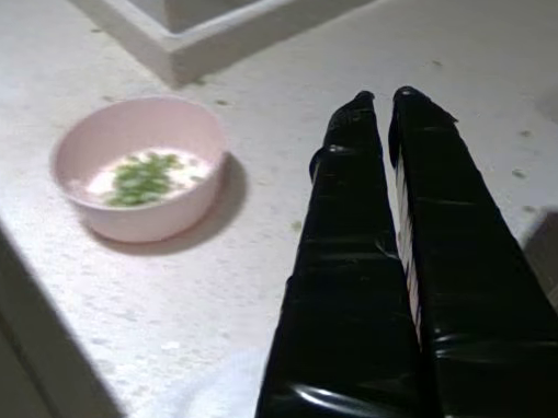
The distance separating the bowl at <149, 222> and the spot at pixel <43, 159> is roughly 14.6 centimeters.
The spot at pixel <109, 278> lies at roughly 47.9 centimeters from the camera.
The spot at pixel <68, 11> sits deeper in the scene than the spot at pixel <43, 159>, by 15.0 centimeters.
